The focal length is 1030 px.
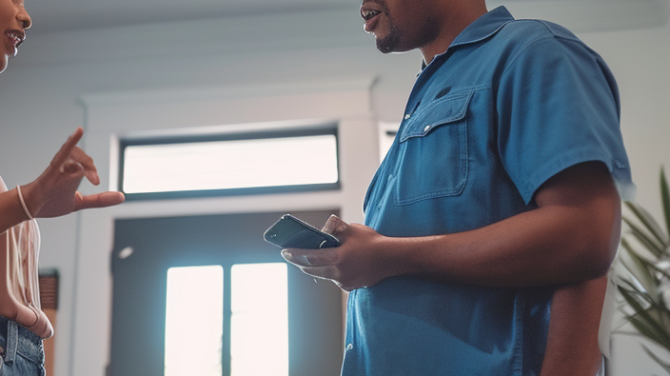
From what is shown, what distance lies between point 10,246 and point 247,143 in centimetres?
320

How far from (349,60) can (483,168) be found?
323 centimetres

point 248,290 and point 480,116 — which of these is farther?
point 248,290

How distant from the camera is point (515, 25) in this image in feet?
3.94

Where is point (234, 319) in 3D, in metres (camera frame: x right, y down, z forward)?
(-0.39, 0.51, 3.97)

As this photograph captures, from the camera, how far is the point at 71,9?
4.24 m

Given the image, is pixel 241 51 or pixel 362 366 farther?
pixel 241 51

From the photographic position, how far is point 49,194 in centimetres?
104

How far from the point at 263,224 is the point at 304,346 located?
1.71ft

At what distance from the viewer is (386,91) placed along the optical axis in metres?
4.25

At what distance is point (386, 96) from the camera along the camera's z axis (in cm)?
424

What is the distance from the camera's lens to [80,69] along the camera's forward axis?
174 inches

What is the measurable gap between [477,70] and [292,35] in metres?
3.23

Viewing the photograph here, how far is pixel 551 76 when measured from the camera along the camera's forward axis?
1.09 m

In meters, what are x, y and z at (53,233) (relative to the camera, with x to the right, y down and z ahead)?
(-1.15, 0.19, 4.11)

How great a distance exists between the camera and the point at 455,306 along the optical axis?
1.07m

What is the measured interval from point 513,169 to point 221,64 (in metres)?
3.36

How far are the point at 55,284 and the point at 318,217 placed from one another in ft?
3.55

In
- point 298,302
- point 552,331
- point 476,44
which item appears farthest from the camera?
point 298,302

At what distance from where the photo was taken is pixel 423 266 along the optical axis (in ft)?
3.51

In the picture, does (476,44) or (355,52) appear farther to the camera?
(355,52)

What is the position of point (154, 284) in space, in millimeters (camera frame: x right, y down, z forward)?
(-715, 382, 4015)

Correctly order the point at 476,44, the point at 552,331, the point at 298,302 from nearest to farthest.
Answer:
the point at 552,331
the point at 476,44
the point at 298,302
